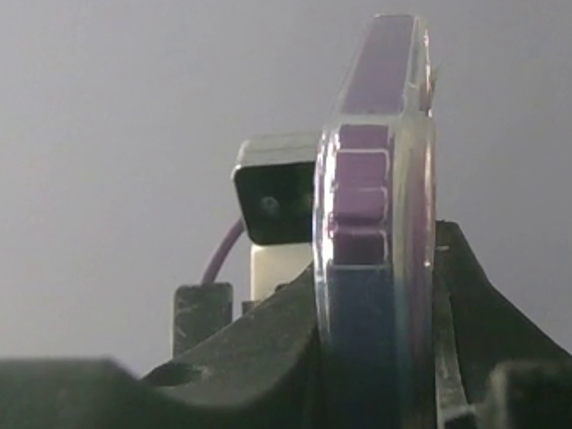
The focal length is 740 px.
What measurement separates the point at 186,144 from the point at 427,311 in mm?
668

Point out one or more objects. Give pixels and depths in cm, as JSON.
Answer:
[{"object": "phone", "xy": [374, 98], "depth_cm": 9.6}]

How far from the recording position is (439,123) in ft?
2.359

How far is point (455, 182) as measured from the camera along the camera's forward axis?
0.744 metres

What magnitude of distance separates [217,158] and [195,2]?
5.97 inches

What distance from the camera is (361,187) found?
86 millimetres

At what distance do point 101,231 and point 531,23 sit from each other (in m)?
0.472

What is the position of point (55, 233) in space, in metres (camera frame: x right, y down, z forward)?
(-0.221, 0.016, 0.792)

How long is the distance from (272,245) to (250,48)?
1.378 ft

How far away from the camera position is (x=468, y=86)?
27.59 inches

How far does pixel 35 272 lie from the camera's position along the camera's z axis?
2.662ft

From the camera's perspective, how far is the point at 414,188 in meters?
0.088

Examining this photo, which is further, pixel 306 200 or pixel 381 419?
pixel 306 200

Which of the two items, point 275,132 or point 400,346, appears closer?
point 400,346

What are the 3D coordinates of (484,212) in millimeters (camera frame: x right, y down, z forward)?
(206, -1, 757)

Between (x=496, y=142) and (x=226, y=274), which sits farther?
(x=226, y=274)

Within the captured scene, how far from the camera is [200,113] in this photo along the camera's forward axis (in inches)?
28.75

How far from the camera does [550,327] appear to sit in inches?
32.01
